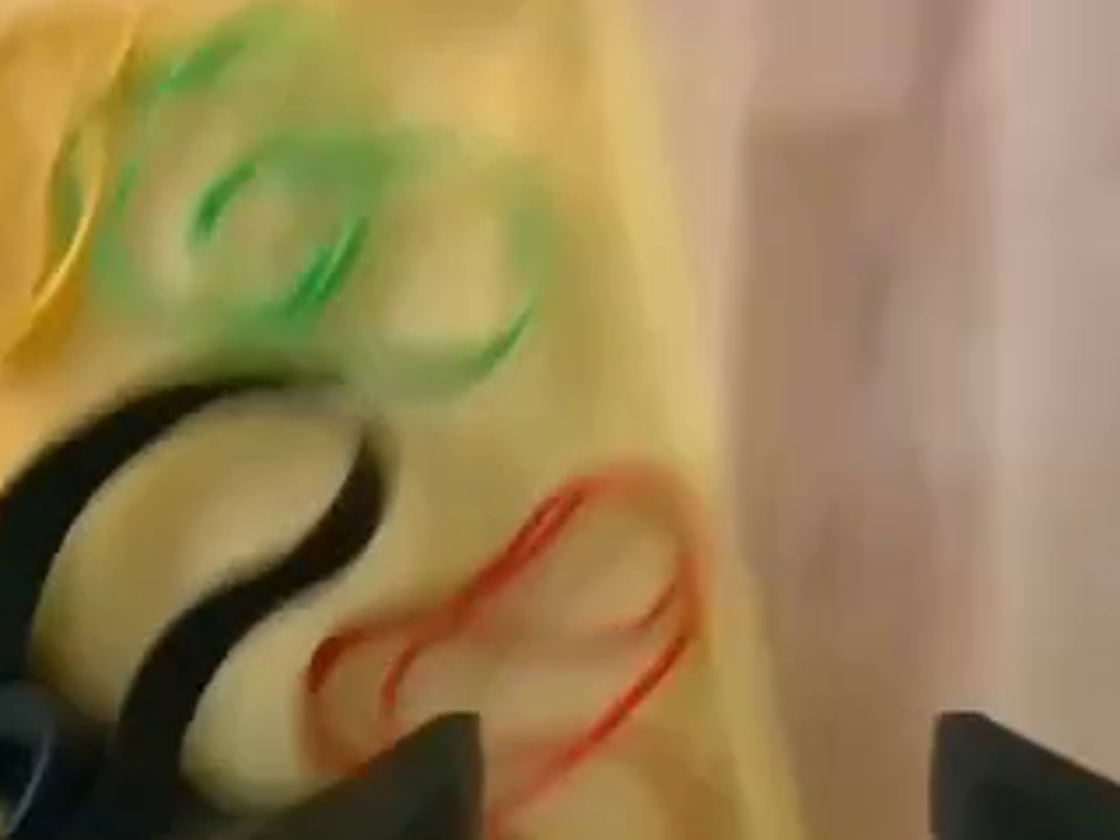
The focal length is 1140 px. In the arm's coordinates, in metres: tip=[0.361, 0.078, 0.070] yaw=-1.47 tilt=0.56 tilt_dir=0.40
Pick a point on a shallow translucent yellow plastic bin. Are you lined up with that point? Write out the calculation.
Shallow translucent yellow plastic bin: pixel (491, 19)
Spot straight below the gripper: (785, 782)
Offset right in the picture ≈ -0.052 m
Offset up in the picture ≈ 0.146 m
Picture right, in the arm's axes = (cos(yaw), sin(yaw)) = (cos(-1.47), sin(-1.47)) = (0.101, -0.995)
Picture up, in the arm's axes = (-sin(yaw), cos(yaw)) = (0.995, 0.101)
Move = offset right × picture right + offset up × picture up = -0.052 × (0.101, -0.995) + 0.146 × (0.995, 0.101) = (0.140, 0.066) m
Goal = tip + move = (0.361, 0.078) + (0.140, 0.066) = (0.501, 0.144) m
Distance to move = √(0.140² + 0.066²) = 0.155 m
Lined up (within 0.02 m)? 0.155 ≥ 0.02, so no
